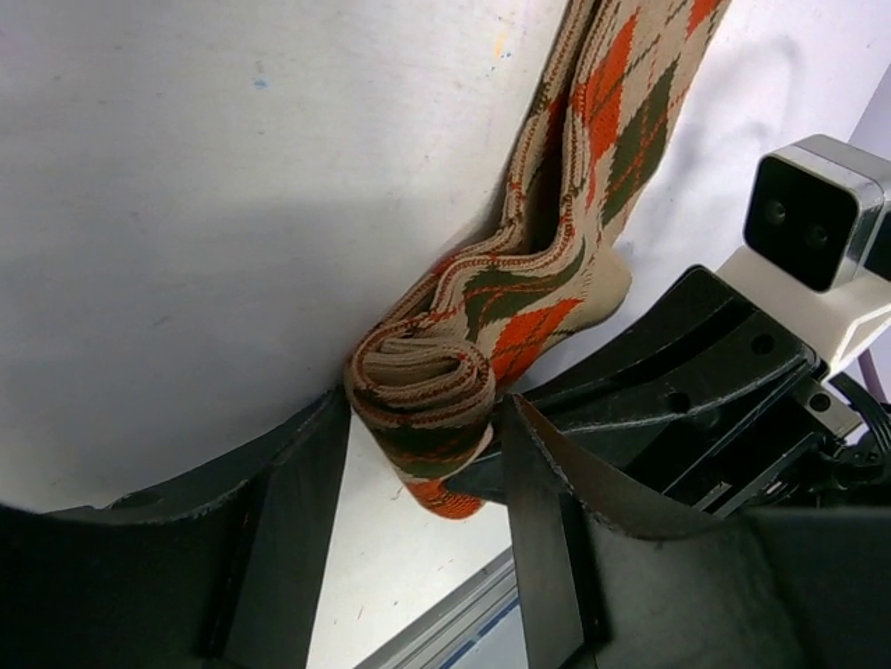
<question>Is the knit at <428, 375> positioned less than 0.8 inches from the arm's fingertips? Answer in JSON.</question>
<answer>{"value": true}</answer>
